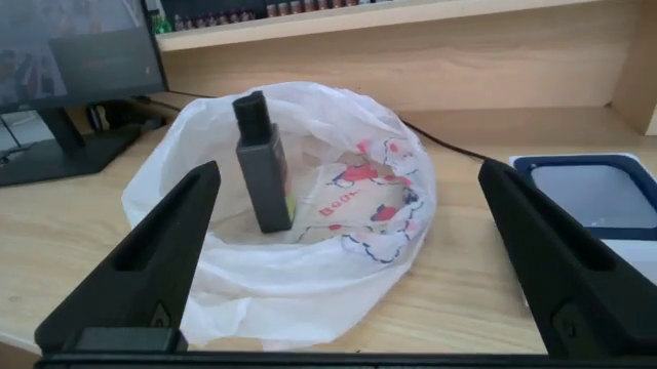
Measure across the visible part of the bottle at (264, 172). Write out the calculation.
Physical size: about 14.2 cm
Edges: (247, 96), (278, 231)
Size in pixels = sqrt((278 - 247)^2 + (231 - 96)^2) = 139 px
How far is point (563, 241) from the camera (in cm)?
8.6
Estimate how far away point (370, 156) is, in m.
0.430
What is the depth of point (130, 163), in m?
0.582
